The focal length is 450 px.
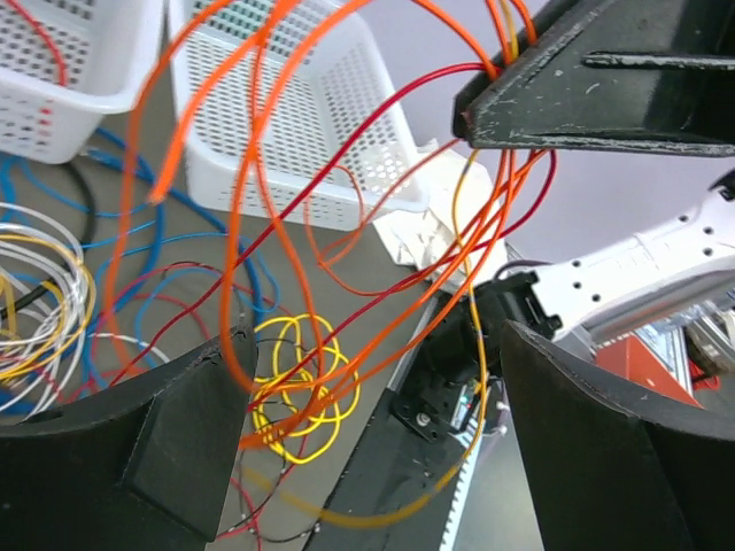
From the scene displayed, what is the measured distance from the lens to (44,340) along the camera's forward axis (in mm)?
299

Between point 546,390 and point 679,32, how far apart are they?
104 millimetres

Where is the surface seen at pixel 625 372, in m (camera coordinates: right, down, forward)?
(0.369, 0.141, 0.651)

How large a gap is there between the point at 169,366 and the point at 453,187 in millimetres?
572

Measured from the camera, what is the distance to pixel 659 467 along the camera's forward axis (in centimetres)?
6.4

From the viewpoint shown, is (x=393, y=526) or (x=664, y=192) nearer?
(x=393, y=526)

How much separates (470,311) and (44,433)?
40.0cm

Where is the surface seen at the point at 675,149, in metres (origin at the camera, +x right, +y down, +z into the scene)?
(0.090, -0.037, 0.131)

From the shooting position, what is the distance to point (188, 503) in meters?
0.098

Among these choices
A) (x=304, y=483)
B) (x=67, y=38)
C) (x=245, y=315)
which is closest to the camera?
(x=304, y=483)

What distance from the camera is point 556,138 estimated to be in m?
0.127

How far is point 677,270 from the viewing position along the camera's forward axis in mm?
388

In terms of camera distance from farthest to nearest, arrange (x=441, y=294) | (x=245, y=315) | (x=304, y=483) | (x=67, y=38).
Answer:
1. (x=441, y=294)
2. (x=67, y=38)
3. (x=245, y=315)
4. (x=304, y=483)

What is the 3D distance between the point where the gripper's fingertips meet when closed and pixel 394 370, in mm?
341

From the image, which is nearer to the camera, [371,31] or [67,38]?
[67,38]

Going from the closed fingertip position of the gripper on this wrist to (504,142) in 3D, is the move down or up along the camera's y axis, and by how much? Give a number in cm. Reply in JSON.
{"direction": "up", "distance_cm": 5.6}

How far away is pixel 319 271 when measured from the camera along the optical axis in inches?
19.14

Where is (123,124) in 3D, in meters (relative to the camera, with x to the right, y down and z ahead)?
(-0.241, -0.146, 0.428)

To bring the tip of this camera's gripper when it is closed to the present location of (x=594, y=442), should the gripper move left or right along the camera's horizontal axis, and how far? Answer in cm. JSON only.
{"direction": "right", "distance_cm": 4.1}

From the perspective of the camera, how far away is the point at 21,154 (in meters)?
0.341

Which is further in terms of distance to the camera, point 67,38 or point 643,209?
point 643,209

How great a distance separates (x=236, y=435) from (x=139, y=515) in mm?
51

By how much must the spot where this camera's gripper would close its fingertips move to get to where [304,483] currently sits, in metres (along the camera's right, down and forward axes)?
(-0.057, 0.151, 0.216)

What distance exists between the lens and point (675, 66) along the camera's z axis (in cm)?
12.2

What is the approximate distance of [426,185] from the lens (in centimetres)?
49.9

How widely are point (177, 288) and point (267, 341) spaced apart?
9.0 cm

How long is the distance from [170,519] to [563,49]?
0.471 feet
